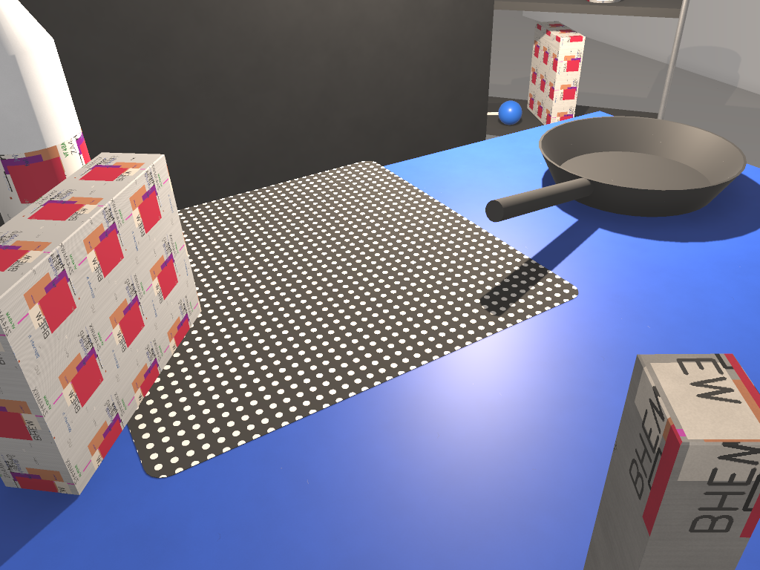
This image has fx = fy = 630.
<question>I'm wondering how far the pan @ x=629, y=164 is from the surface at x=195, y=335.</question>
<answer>Around 60.4 centimetres, point to point.</answer>
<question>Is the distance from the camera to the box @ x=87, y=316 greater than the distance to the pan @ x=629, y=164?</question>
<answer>no</answer>
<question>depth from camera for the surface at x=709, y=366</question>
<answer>23.9 centimetres from the camera.</answer>
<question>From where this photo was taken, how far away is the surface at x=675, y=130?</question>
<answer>Its depth is about 84.7 centimetres.</answer>
